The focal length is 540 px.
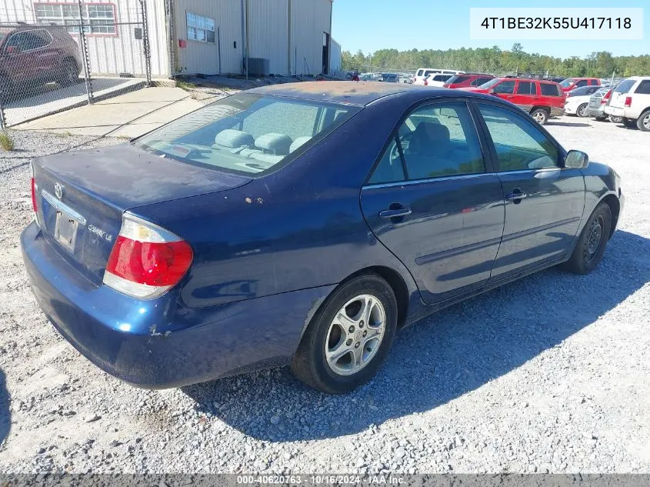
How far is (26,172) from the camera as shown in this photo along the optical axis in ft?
23.9

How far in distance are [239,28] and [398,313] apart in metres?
20.8

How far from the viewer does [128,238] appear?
89.0 inches

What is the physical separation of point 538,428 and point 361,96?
2.11 meters

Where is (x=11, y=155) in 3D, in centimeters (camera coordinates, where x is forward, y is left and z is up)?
(831, 482, 135)

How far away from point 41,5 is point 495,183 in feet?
61.6

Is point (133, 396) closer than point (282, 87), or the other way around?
point (133, 396)

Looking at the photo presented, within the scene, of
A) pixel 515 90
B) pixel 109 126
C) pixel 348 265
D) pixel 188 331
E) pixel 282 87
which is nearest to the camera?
pixel 188 331

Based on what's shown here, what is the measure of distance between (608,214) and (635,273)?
627 millimetres

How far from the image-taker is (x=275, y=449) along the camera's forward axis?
2590 mm

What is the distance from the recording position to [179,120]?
3.80 metres

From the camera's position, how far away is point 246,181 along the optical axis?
258 cm

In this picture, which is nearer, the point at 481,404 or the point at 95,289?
the point at 95,289

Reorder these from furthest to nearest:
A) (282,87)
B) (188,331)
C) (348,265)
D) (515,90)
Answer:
(515,90)
(282,87)
(348,265)
(188,331)

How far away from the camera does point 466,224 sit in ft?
11.1

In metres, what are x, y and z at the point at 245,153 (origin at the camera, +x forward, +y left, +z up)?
(3.02, 0.44, 0.50)

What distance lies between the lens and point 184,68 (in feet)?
56.7

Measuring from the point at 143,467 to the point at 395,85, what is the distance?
2.76 meters

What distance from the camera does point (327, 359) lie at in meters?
2.88

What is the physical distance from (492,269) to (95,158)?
8.69 feet

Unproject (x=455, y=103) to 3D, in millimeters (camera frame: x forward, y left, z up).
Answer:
(3576, -865, 927)

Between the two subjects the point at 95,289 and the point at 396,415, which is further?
the point at 396,415

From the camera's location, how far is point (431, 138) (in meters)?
3.41
